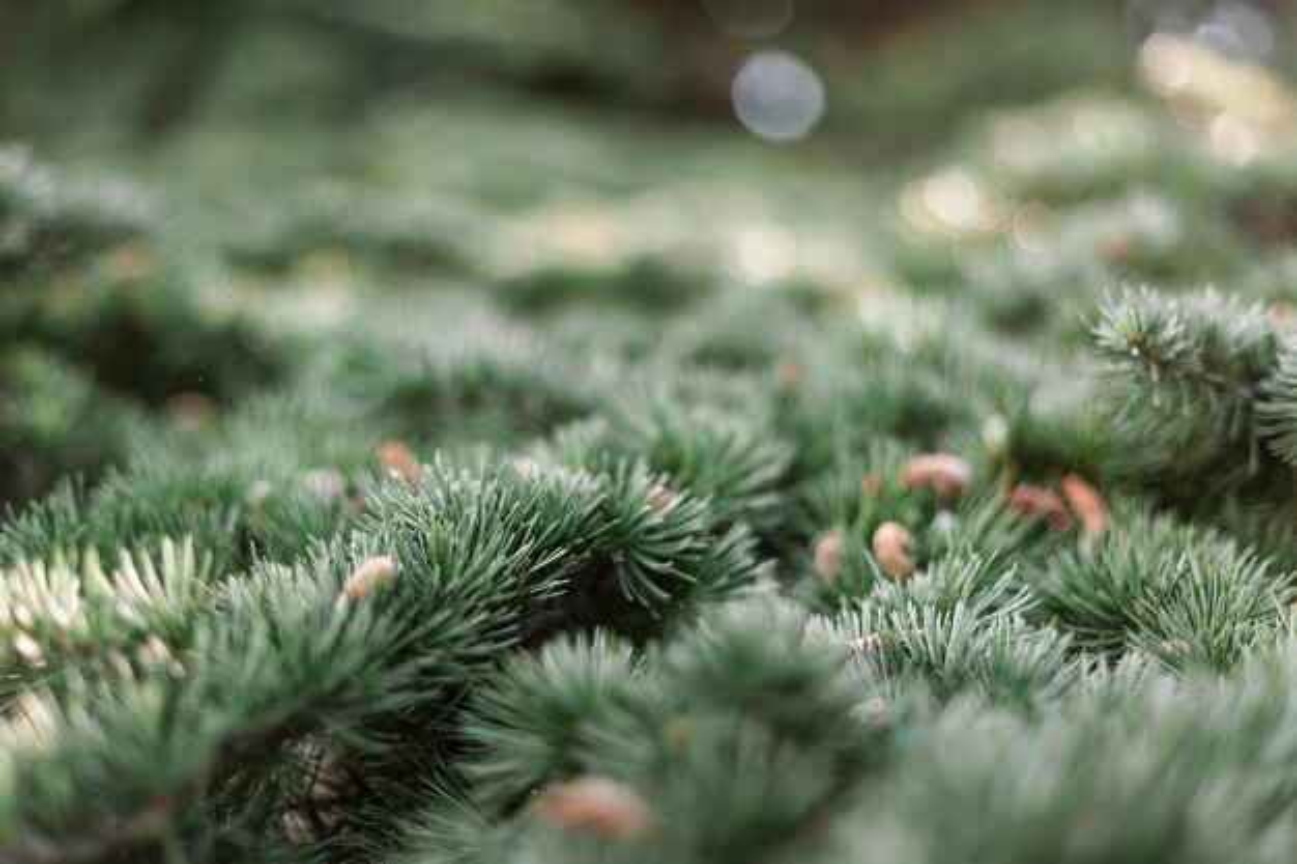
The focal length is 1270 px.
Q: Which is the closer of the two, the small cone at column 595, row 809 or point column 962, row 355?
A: The small cone at column 595, row 809.
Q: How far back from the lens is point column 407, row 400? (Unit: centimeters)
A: Approx. 55.4 cm.
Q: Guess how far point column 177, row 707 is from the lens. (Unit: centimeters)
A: Approx. 41.2 cm.
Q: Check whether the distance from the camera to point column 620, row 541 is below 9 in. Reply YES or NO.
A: NO.
